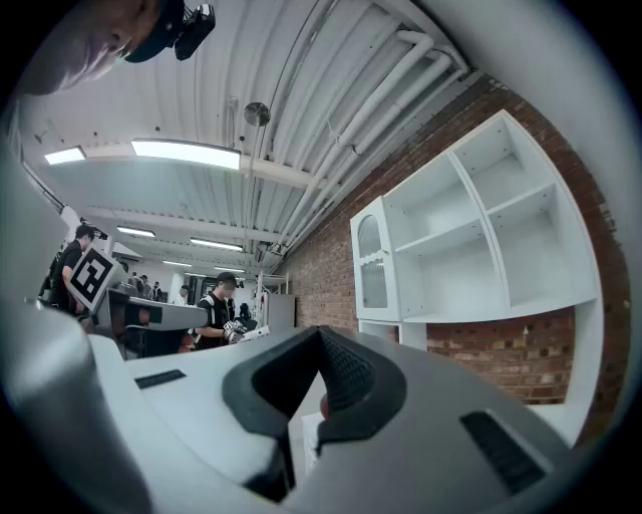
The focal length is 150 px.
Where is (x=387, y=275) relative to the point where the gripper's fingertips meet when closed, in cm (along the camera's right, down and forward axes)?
(31.6, 4.7, 56.4)

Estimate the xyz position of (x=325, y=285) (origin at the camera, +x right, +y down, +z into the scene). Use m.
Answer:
(0.049, 0.386, 1.826)

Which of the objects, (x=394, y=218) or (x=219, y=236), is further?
(x=219, y=236)

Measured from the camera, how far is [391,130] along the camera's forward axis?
35.07 inches

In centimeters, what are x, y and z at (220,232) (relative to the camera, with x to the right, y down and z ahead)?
(-213.3, -45.7, 283.5)

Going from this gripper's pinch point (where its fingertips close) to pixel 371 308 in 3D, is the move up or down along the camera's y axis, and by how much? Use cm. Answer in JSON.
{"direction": "down", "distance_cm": 22.8}

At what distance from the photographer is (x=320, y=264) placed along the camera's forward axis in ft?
6.65

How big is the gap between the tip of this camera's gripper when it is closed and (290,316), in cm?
266.2

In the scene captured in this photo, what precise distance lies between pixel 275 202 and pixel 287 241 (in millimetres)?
809

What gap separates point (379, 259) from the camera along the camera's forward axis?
73.6 centimetres

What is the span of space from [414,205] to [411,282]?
456mm

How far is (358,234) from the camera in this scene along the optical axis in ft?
3.03

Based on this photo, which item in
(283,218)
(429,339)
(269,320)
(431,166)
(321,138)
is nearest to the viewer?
(431,166)

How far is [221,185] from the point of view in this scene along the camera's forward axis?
1818 mm

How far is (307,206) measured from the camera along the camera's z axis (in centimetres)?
199.2

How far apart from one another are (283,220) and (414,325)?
266.8 cm

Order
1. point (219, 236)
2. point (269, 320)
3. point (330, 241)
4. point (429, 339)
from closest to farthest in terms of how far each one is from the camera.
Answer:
point (429, 339) → point (330, 241) → point (269, 320) → point (219, 236)

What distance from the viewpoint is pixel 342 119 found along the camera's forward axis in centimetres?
112.3

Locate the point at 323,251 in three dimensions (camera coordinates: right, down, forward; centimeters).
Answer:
(2.7, -3.5, 200.0)

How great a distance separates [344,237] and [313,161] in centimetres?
96.2

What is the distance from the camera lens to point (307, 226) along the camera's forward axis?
88.37 inches

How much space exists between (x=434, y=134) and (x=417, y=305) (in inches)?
43.85

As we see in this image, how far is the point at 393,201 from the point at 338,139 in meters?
0.70

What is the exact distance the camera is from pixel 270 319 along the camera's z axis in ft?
7.61

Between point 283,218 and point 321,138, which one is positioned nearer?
point 321,138

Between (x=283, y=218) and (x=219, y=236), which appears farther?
(x=219, y=236)

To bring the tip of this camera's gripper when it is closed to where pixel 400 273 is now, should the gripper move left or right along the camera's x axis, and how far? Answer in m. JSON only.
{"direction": "right", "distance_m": 0.376}
